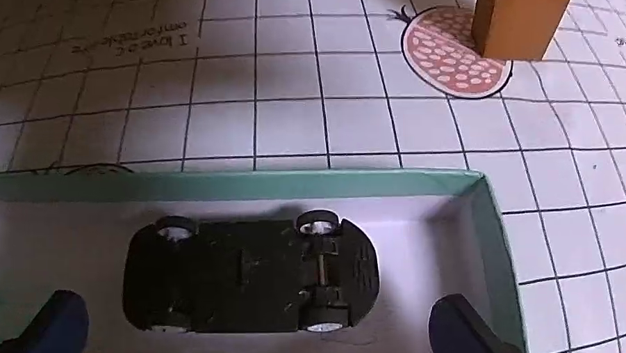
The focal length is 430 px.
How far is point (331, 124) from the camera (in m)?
0.17
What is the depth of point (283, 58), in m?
0.20
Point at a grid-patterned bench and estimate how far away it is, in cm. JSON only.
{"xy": [595, 168], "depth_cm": 14.9}
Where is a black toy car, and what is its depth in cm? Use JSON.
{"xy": [250, 275], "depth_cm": 11.5}
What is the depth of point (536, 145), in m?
0.16
